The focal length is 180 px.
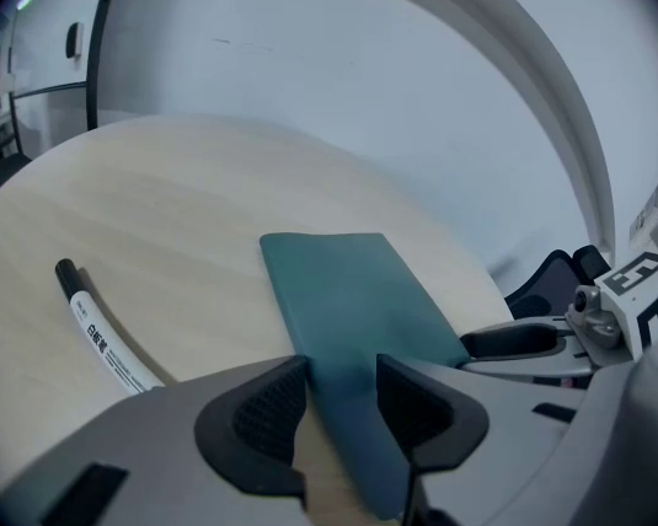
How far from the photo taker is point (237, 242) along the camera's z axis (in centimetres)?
16.2

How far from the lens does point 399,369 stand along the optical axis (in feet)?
0.280

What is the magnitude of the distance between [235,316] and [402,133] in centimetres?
74.8

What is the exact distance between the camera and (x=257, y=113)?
552 mm

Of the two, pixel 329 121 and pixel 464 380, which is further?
pixel 329 121

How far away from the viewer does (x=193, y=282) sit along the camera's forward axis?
0.397 feet

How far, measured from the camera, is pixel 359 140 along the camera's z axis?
0.600 m

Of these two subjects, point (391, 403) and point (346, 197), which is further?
point (346, 197)

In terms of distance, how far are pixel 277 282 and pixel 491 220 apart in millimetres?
1080

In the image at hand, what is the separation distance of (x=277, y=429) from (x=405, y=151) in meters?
0.796

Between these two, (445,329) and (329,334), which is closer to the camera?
(329,334)

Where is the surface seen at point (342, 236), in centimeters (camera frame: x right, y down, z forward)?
(1.6, -3.1, 21.5)

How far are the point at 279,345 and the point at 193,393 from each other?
65 mm

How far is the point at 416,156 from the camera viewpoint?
61.2 centimetres

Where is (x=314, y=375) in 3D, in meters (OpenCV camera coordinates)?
(-0.011, 0.077, 0.115)

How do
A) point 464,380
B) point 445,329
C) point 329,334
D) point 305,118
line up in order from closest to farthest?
point 464,380, point 329,334, point 445,329, point 305,118

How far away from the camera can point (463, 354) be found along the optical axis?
14.3cm

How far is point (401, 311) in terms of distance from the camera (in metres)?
0.161

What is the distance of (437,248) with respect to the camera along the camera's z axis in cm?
33.1

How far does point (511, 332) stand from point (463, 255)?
32.1cm

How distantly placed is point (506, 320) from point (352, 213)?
36.9 cm

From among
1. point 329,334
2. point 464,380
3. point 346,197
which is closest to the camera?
point 464,380

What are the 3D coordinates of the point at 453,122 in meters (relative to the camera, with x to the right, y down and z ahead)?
(0.441, -0.523, 0.500)
